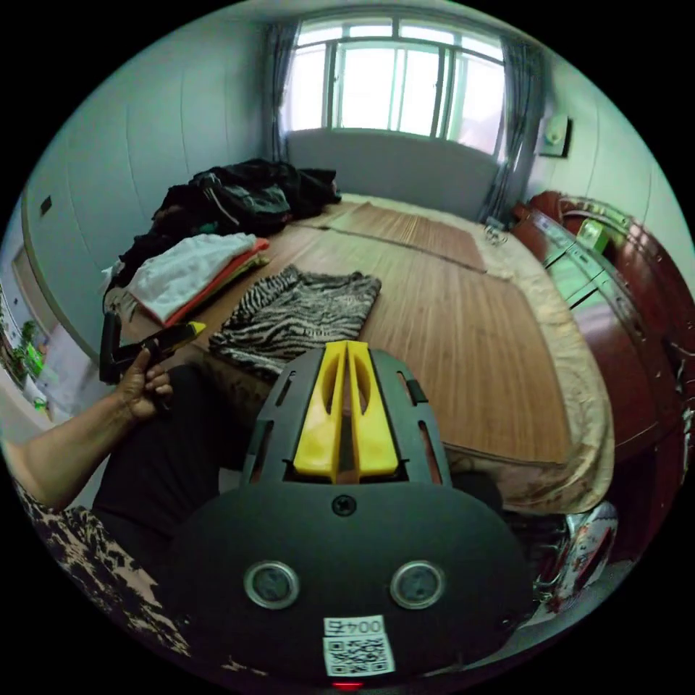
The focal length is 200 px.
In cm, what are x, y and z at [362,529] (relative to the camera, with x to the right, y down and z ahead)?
(0.3, 4.5, 4.0)

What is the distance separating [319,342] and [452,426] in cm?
32.4

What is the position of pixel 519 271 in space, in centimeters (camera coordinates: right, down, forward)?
(93.5, -44.9, 81.5)

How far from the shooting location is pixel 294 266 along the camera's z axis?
0.628m

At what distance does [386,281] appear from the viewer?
64.3 centimetres

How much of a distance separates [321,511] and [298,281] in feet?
1.951

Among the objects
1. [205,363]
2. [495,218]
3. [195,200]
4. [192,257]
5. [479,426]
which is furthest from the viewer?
[495,218]

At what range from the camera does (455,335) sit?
51.4 cm

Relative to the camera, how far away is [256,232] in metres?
0.797

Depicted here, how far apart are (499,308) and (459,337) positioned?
1.001ft

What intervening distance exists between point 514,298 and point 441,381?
64.3 centimetres

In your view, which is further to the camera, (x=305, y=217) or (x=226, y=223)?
(x=305, y=217)

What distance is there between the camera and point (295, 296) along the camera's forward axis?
0.505 metres

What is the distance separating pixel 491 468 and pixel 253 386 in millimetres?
533

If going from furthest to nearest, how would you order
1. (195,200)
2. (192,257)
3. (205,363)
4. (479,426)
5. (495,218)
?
(495,218), (195,200), (192,257), (205,363), (479,426)

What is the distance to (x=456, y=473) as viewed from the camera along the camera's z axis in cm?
32.8

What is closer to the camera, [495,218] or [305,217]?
[305,217]

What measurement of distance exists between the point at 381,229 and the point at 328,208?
476mm

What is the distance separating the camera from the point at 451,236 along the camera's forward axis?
1012mm

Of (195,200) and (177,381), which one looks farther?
(195,200)

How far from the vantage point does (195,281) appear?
0.490 meters

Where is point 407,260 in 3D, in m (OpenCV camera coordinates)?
(0.235, -0.376, 0.749)

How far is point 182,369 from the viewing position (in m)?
0.405
